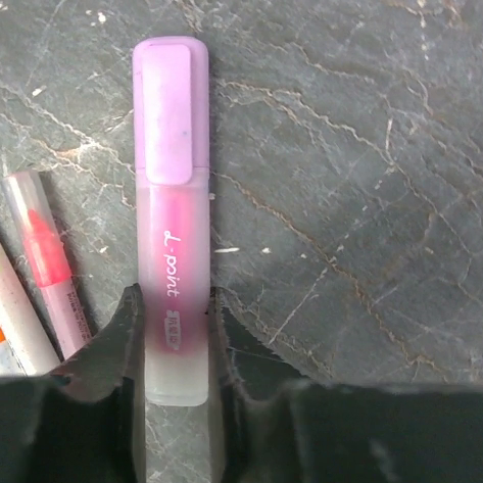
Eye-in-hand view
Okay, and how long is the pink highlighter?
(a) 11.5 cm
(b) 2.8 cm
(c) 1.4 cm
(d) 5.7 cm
(a)
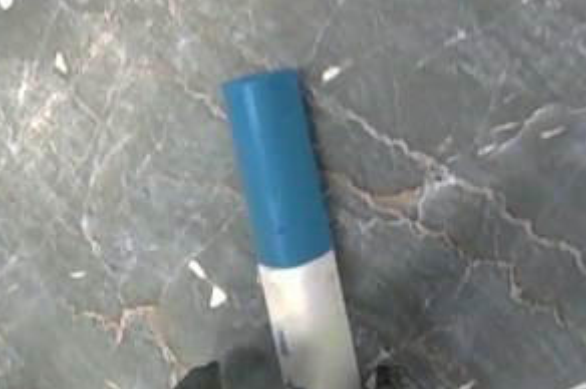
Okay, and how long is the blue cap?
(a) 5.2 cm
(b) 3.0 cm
(b)
